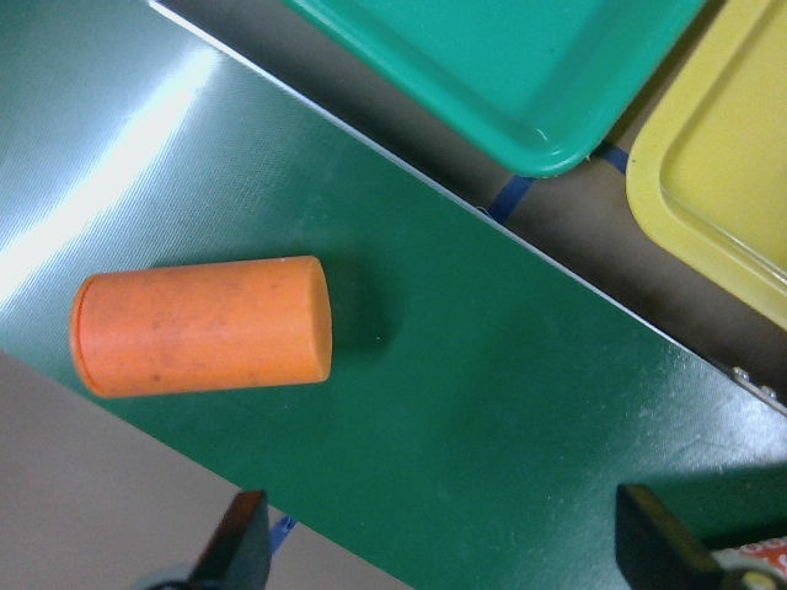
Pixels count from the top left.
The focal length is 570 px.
To line the hand up with the orange cylinder, how far left or right, and how far up or down? Answer: 6.5 cm to the left, 4.5 cm up.
What is the remaining forward travel for the fingers to reach the orange cylinder? Answer: About 2.6 cm.
